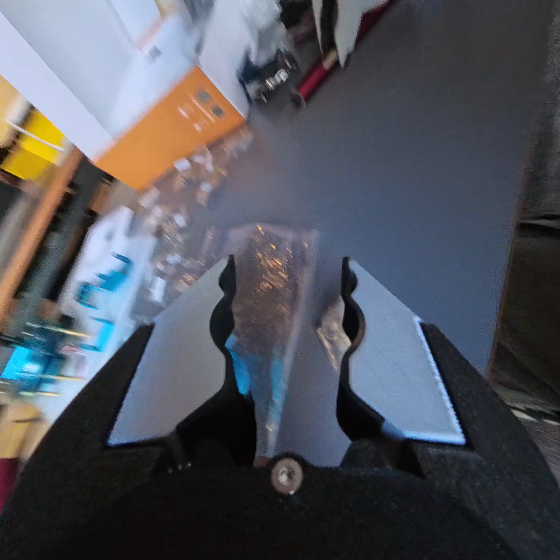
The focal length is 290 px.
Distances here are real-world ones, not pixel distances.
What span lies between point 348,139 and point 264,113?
17.0 centimetres

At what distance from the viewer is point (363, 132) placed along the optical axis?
11.12 inches

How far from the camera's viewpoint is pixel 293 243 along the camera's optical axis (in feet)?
0.937

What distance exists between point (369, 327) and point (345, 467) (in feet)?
0.143

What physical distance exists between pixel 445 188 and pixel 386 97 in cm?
12.9

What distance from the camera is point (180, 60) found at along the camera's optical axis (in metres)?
0.500

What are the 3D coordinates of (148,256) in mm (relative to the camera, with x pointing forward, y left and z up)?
(460, 202, 35)

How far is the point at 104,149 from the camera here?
49.7 centimetres

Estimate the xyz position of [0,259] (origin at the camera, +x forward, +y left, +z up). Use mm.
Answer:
(1224, 1124, 80)

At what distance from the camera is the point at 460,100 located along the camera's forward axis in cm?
23.2

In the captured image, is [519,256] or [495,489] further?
[519,256]

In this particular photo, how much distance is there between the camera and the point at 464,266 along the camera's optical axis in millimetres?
187

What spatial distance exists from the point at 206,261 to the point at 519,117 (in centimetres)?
31.8

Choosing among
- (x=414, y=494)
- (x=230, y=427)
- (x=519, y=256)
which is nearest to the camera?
(x=414, y=494)

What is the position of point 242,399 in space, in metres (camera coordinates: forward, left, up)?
(0.254, 0.033, -0.106)

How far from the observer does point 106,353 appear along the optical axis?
0.428 m

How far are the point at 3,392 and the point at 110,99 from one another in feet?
1.725

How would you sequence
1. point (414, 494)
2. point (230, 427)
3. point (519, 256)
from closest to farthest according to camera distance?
point (414, 494), point (230, 427), point (519, 256)

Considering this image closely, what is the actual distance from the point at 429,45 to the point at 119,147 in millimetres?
454

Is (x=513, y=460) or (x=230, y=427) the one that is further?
(x=230, y=427)

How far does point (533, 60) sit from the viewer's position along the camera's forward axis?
0.209 meters

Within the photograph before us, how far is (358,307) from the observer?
0.098 meters
